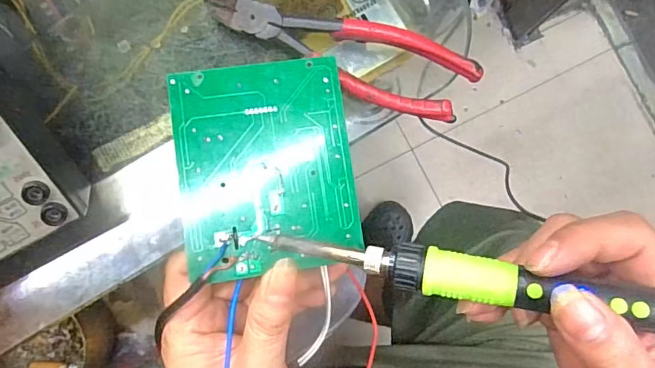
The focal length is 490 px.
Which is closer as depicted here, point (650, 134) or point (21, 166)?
point (21, 166)

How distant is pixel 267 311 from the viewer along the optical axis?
256mm

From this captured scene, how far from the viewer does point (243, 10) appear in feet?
0.908

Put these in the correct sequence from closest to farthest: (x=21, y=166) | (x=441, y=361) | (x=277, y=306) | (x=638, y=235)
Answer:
1. (x=638, y=235)
2. (x=21, y=166)
3. (x=277, y=306)
4. (x=441, y=361)

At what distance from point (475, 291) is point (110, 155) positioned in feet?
0.685

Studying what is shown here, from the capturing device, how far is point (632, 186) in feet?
3.930

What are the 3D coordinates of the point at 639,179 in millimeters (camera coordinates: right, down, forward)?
(776, -11, 1202)

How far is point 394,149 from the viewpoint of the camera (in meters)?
1.105

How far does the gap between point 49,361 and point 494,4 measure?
3.909ft

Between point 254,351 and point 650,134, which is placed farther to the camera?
point 650,134

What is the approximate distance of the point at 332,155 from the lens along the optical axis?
0.267 metres

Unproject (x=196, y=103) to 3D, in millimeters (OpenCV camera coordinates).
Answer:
(-71, -43, 267)

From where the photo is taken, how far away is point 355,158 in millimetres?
1077

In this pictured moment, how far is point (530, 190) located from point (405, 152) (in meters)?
0.323

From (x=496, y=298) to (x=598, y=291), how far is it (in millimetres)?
41

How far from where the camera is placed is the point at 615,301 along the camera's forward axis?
0.199 meters

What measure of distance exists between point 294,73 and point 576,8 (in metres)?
1.233

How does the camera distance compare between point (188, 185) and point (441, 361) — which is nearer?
point (188, 185)

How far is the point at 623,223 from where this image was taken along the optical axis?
20.5cm

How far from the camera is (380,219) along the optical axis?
1.053 metres

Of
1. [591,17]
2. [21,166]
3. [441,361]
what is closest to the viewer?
[21,166]

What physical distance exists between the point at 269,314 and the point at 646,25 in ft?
5.249

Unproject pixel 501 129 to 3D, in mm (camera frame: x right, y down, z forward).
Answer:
(417, -131, 1166)
